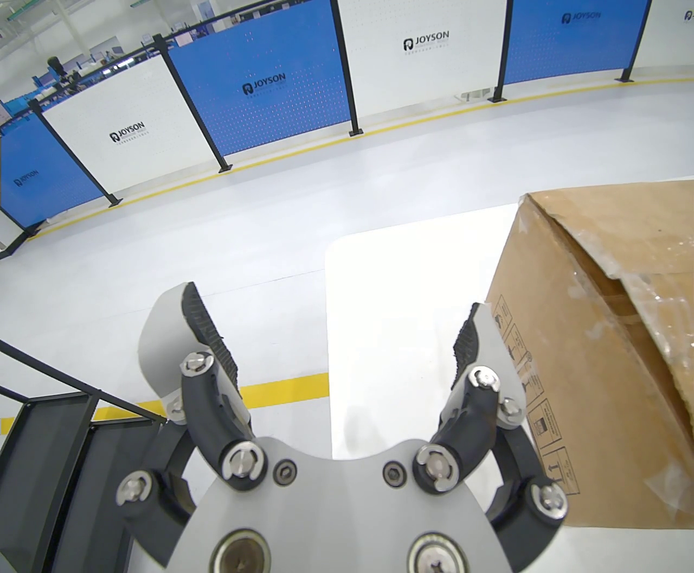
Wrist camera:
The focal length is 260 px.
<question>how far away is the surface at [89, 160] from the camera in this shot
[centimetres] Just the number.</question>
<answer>247.2</answer>
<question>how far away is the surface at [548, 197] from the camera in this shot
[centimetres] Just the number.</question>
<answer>17.6</answer>
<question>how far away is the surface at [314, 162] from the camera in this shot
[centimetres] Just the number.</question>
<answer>237.8</answer>
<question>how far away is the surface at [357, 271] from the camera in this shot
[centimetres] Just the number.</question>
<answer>42.9</answer>
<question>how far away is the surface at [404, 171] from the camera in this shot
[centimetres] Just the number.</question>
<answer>195.1</answer>
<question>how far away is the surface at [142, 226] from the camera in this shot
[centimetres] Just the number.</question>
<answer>228.5</answer>
